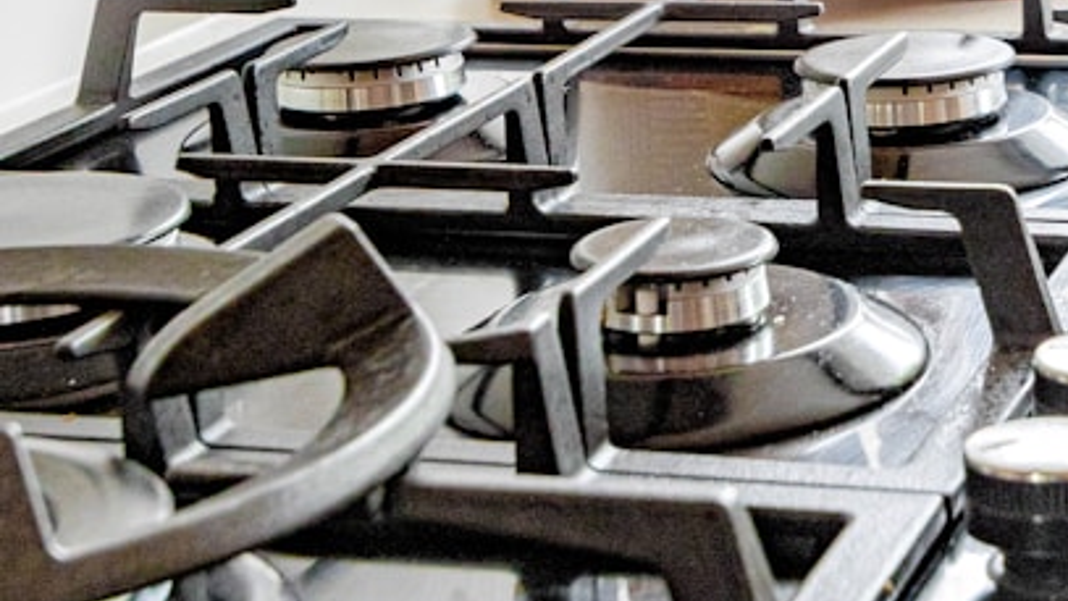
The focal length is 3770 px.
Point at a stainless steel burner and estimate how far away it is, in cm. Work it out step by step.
Position in the image: (720, 345)
Edge pixels: (463, 381), (919, 334)
Size in pixels = √((919 - 463)² + (381 - 334)²) = 458 px
Actual size ≈ 13.1 cm
Distance from the camera = focal length × actual size / size in pixels = 3770 × 13.1 / 458 = 107.8 cm
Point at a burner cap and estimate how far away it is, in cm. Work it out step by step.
Position in the image: (922, 80)
Edge pixels: (799, 74), (1003, 82)
Size in pixels = √((1003 - 799)² + (82 - 74)²) = 204 px
Actual size ≈ 7.1 cm
Distance from the camera = focal length × actual size / size in pixels = 3770 × 7.1 / 204 = 131.2 cm
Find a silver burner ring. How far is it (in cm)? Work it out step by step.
Position in the image: (371, 85)
Edge pixels: (279, 95), (465, 77)
Size in pixels = √((465 - 279)² + (95 - 77)²) = 187 px
Actual size ≈ 6.9 cm
Distance from the camera = focal length × actual size / size in pixels = 3770 × 6.9 / 187 = 139.1 cm
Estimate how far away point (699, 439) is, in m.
1.052
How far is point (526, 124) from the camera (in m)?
1.291
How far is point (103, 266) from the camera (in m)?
1.044
